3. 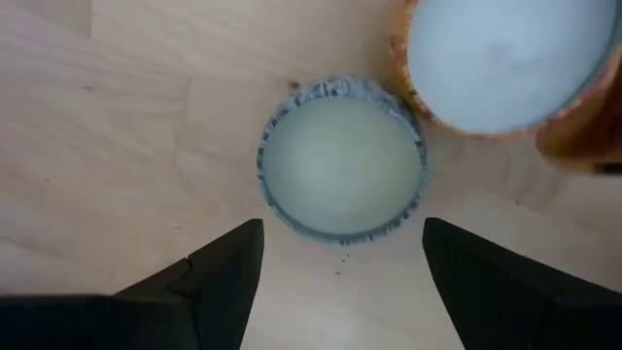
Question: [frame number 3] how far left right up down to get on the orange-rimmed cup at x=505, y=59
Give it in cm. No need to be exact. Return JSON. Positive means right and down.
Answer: {"right_cm": 5, "down_cm": -6}

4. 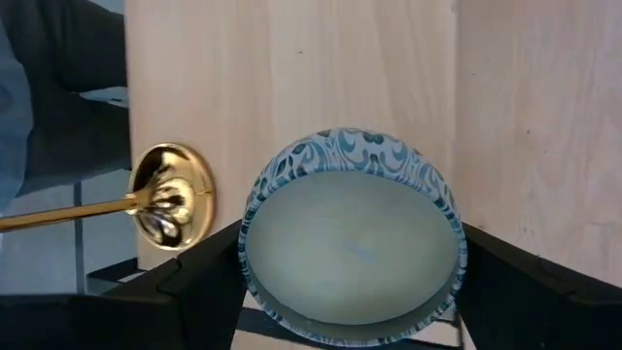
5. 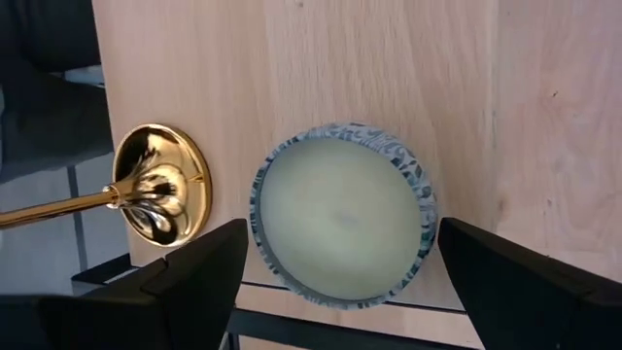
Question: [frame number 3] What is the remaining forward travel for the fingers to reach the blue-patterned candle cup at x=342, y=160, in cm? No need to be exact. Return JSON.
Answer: {"answer_cm": 1}

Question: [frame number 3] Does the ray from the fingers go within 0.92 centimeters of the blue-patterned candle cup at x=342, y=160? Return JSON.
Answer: {"answer": false}

